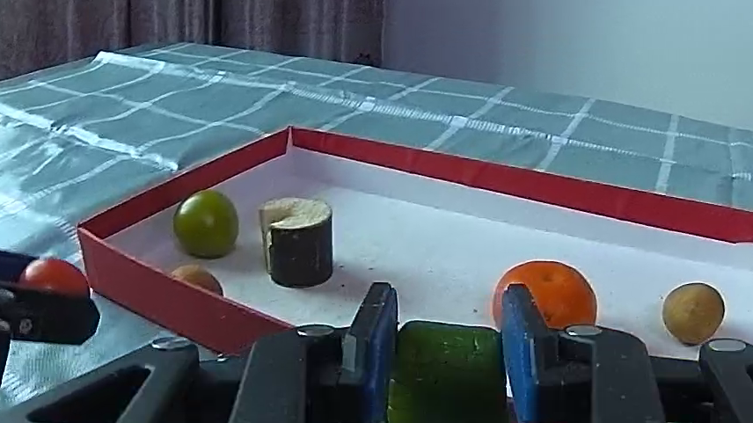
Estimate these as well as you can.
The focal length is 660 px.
If motion from the orange at pixel 565,295's position to the green tomato at pixel 208,221's position continued one more equal step, would it end up to the right or left of the green tomato at pixel 208,221? Format: JSON
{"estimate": "left"}
In image terms, which way, right or left, should the gripper shift to go from the dark cut cylinder at pixel 296,229 over to the orange at pixel 565,295? Format: JSON
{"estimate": "right"}
